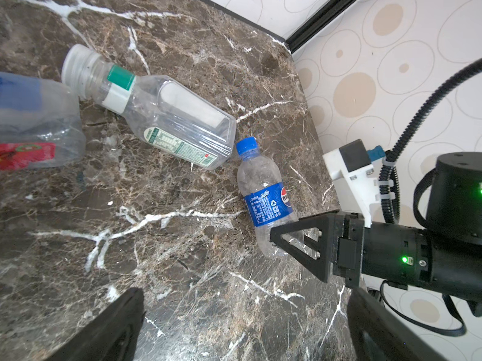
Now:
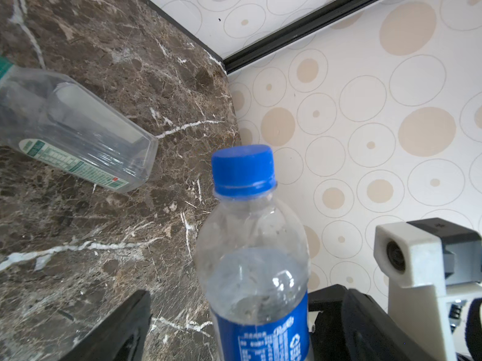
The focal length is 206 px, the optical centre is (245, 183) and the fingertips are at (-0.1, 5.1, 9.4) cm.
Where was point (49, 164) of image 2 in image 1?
[162, 149]
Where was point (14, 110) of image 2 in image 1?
[139, 108]
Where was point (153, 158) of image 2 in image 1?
[233, 137]
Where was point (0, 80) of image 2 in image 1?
[130, 87]
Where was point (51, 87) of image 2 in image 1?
[158, 86]
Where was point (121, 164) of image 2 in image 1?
[210, 141]
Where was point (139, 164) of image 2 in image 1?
[223, 140]
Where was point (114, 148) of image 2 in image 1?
[205, 128]
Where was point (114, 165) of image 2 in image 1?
[205, 143]
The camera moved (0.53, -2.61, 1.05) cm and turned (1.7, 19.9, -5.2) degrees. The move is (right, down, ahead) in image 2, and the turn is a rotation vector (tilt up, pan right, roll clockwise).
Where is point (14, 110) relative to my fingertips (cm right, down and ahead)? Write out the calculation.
Match in image 1: (139, 108)
Lens distortion: small, but non-square pixels can throw off triangulation
Depth ≈ 14.2 cm
Right of the camera ≈ -16.0 cm
Down from the camera ≈ -4.7 cm
Offset = (right, down, depth) − fingertips = (-16.0, -4.7, 14.2) − (-0.1, 5.1, 9.4) = (-15.9, -9.8, 4.8) cm
Would the fingertips close on that exact spot? no
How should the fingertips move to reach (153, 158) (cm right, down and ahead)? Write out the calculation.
Match in image 1: (233, 137)
Lens distortion: small, but non-square pixels can throw off triangulation
Depth ≈ 21.5 cm
Right of the camera ≈ -9.6 cm
Down from the camera ≈ -2.4 cm
Offset = (right, down, depth) − fingertips = (-9.6, -2.4, 21.5) − (-0.1, 5.1, 9.4) = (-9.5, -7.5, 12.1) cm
Would the fingertips close on that exact spot? no
